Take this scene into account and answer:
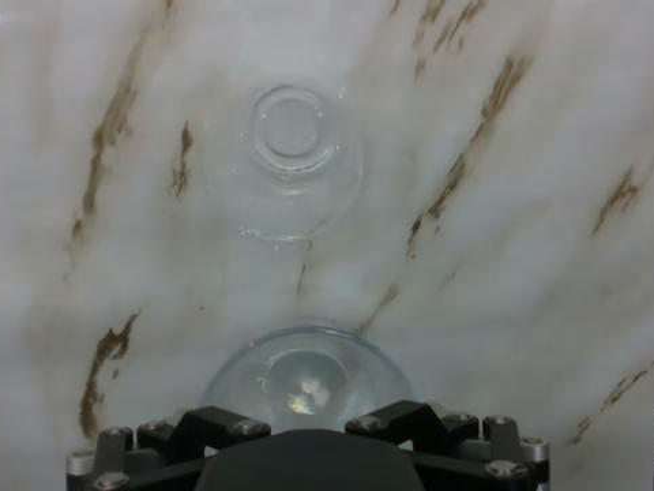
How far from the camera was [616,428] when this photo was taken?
0.424 m

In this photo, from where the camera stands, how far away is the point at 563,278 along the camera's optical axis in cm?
38.3

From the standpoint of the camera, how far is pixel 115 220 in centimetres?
37.1

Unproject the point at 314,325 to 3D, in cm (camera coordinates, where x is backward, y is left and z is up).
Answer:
(-39.5, 0.8, -5.1)

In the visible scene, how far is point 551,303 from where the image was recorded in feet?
1.276

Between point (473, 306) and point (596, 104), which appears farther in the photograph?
point (473, 306)

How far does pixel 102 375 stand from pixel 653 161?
1.202ft

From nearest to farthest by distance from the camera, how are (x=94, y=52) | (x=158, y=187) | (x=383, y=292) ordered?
1. (x=94, y=52)
2. (x=158, y=187)
3. (x=383, y=292)

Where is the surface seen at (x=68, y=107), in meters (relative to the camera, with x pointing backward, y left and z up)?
(-0.347, 0.146, 0.078)

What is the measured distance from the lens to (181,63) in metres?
0.337

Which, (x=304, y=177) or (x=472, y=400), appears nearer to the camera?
(x=304, y=177)

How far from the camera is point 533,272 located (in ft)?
1.250

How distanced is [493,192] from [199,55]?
0.185 metres

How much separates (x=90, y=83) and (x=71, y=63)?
14 millimetres

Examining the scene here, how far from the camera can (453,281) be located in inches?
15.12

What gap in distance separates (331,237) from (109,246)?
0.136 meters

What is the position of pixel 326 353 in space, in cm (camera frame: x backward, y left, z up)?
(-39.2, 0.0, -6.9)

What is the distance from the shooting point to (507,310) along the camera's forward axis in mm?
391

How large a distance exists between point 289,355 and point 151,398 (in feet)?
0.341

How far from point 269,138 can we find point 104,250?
0.410 ft

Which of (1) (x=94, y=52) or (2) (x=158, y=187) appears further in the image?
(2) (x=158, y=187)

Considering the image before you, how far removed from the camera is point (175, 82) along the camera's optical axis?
34.1 centimetres

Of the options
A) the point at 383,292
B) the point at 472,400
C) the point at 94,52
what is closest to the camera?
the point at 94,52
